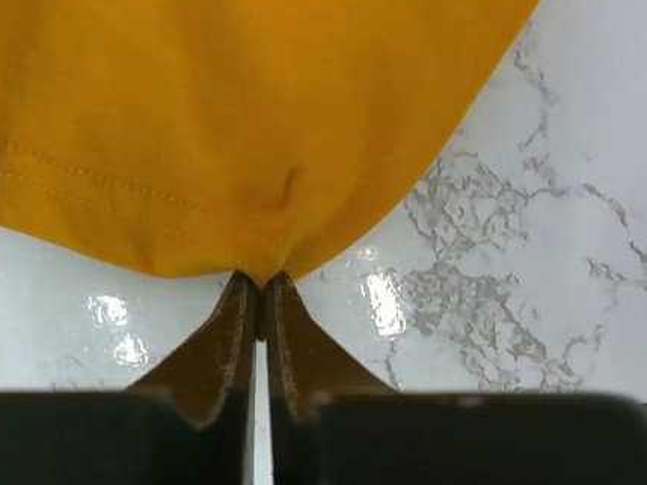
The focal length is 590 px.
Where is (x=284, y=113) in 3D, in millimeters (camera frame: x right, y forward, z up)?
(-9, 136, 30)

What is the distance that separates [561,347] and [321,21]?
0.111 meters

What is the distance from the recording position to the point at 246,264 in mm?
144

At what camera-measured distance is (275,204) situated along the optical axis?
0.144m

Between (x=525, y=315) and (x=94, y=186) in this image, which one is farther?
(x=525, y=315)

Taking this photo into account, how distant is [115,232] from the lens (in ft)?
0.459

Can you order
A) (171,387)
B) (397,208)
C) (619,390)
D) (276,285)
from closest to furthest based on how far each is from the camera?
1. (171,387)
2. (276,285)
3. (397,208)
4. (619,390)

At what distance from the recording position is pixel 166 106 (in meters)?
0.132

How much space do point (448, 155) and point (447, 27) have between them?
31 mm

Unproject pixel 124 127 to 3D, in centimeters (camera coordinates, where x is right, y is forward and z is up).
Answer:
(-4.6, 13.2, 2.7)

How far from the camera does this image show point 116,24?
0.125m

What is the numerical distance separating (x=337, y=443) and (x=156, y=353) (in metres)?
0.131

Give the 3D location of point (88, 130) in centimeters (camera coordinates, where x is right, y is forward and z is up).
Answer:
(-5.5, 13.1, 2.6)

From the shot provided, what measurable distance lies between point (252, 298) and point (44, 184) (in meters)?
0.058

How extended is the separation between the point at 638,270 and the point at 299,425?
0.500 ft

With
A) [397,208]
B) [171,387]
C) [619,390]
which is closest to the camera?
[171,387]

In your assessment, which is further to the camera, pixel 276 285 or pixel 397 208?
pixel 397 208

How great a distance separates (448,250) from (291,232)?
0.141 ft

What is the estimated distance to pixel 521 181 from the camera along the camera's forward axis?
0.509 ft

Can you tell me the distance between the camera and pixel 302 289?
0.156 m

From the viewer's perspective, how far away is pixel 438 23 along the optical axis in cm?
13.5

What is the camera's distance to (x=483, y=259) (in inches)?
6.32

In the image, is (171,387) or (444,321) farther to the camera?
(444,321)
